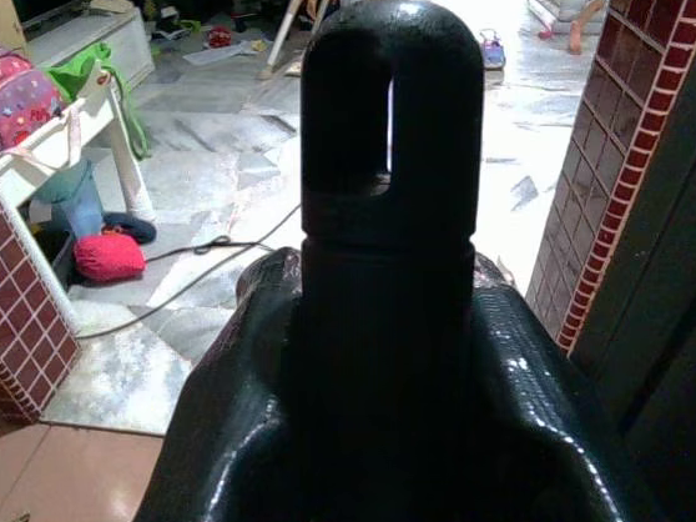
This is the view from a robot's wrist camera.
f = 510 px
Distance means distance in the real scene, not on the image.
the spot at pixel [669, 101] → the spot at pixel [6, 347] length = 1015 mm
depth of the spot at pixel [669, 101] = 468 mm
nearer the camera, the spot at pixel [621, 19] or the spot at pixel [29, 417] = The spot at pixel [621, 19]
the spot at pixel [160, 276] distance to camera = 1254 mm
camera depth of the spot at pixel [692, 1] = 421 mm
the spot at pixel [112, 385] depth value = 1014 mm
depth of the spot at pixel [6, 347] = 866 mm
